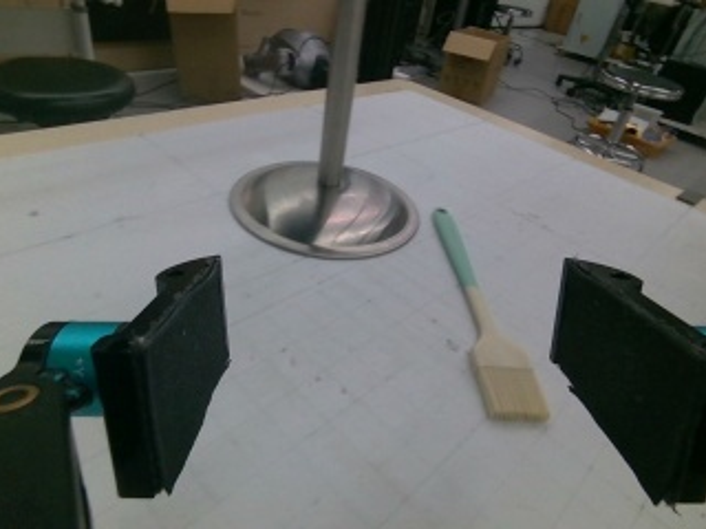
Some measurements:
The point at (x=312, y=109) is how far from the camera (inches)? ~22.4 in
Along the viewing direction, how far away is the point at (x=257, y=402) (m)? ~0.220 m
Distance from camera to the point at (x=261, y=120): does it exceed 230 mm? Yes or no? yes
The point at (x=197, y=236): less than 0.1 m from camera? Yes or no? no
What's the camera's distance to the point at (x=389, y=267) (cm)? ~32.4 cm
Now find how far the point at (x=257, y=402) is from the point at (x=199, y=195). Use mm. ~200 mm
